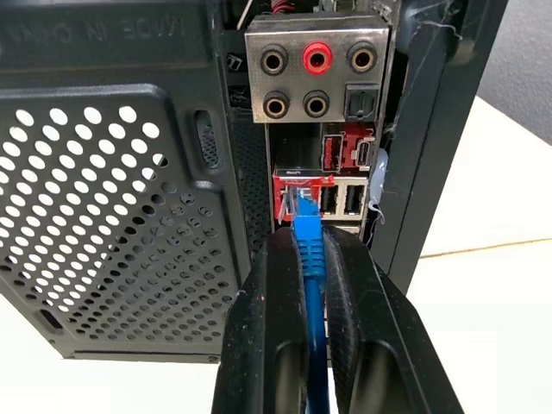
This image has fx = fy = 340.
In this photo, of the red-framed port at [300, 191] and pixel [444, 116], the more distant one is the red-framed port at [300, 191].
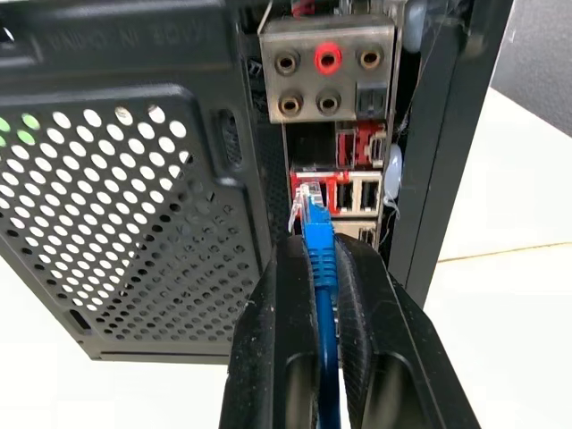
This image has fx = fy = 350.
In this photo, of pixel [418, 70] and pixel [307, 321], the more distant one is pixel [418, 70].
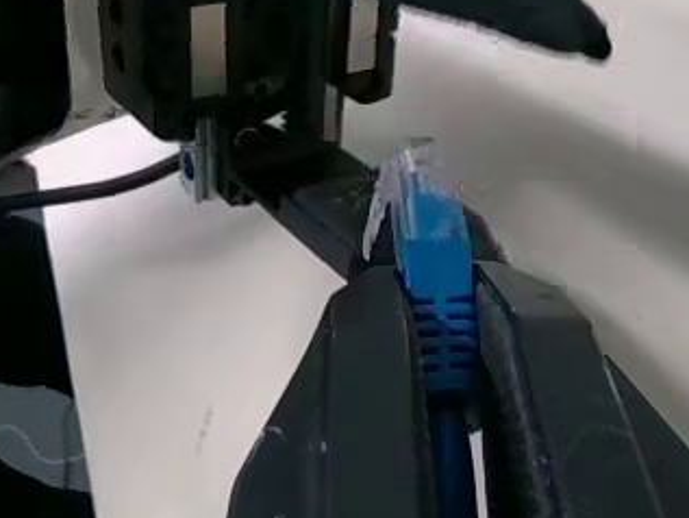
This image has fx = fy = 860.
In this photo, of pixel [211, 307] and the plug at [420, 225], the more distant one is pixel [211, 307].
